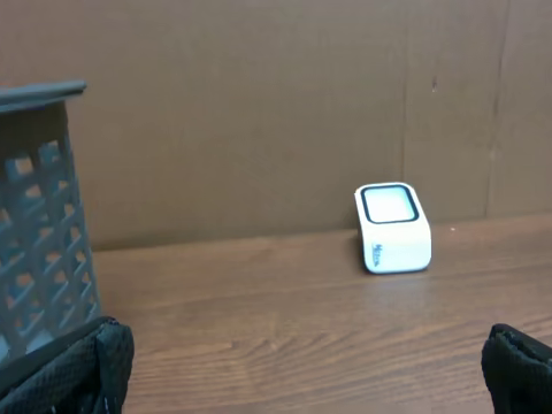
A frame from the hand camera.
Estimate how far from the lens pixel (x=299, y=221) is. Answer: about 65.5 cm
How far away does pixel (x=485, y=91) sit from the point where this was shot? Answer: about 54.5 cm
Could you estimate how far pixel (x=100, y=382) is from the camera? Answer: about 8.8 cm
Estimate how far from the lens pixel (x=495, y=370) is. Answer: about 8.6 cm
